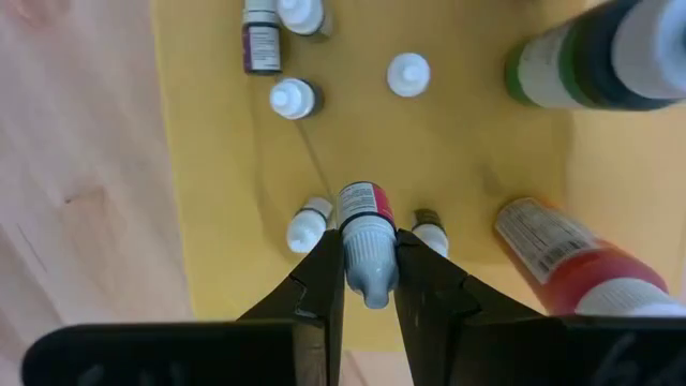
farther from lens, point (641,103) or point (390,43) = Point (390,43).
point (254,27) depth (from camera) = 16.3cm.
depth at point (353,97) = 18.3cm.
point (418,219)/point (200,189) farther from lens = Point (200,189).
